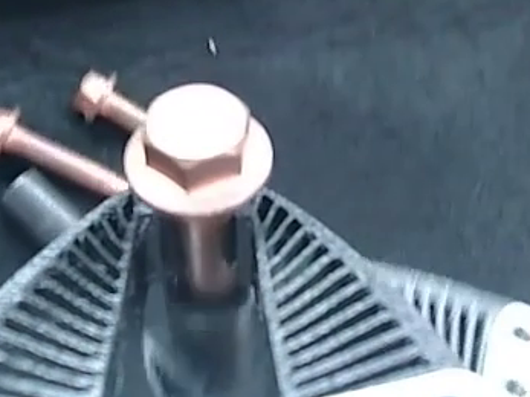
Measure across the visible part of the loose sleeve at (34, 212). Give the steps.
Actual span ≈ 1.6 cm
Endpoints: (22, 227), (55, 190)
Span in pixels = sqrt((55 - 22)^2 + (227 - 190)^2) = 50 px
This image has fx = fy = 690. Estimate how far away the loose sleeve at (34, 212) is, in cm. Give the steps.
Depth = focal length * actual span / span in pixels = 690 * 1.6 / 50 = 22.1 cm
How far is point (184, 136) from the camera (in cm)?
10.0
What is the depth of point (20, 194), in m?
0.226
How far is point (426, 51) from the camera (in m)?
0.312
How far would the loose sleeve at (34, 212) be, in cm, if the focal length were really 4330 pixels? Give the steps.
Depth = focal length * actual span / span in pixels = 4330 * 1.6 / 50 = 138.6 cm
